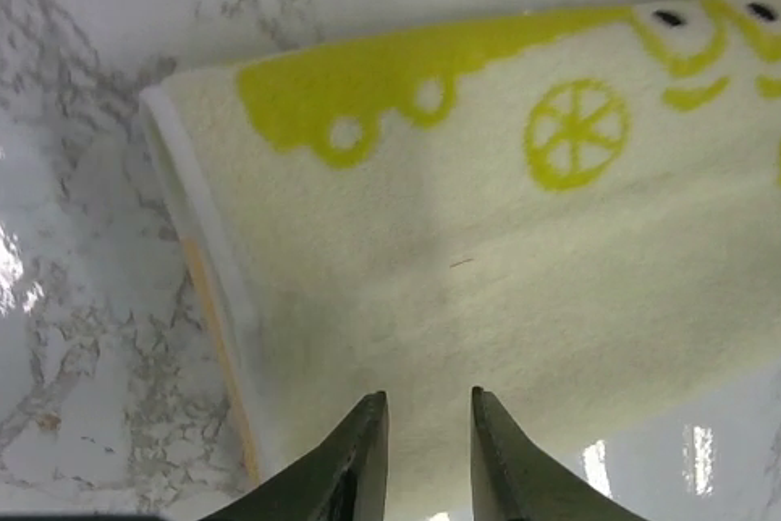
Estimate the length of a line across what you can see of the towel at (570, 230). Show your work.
Physical size: about 12.9 cm
Opposite edges: (527, 13), (611, 431)
Size in pixels = sqrt((611 - 527)^2 + (431 - 13)^2) = 426 px
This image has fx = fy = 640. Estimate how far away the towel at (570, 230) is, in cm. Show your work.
Distance from the camera = focal length * physical size / size in pixels = 640 * 12.9 / 426 = 19.4 cm
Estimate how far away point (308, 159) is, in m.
0.139
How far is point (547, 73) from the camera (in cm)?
15.7
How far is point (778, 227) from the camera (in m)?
0.218
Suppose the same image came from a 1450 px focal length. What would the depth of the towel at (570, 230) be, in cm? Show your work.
Distance from the camera = focal length * physical size / size in pixels = 1450 * 12.9 / 426 = 43.9 cm
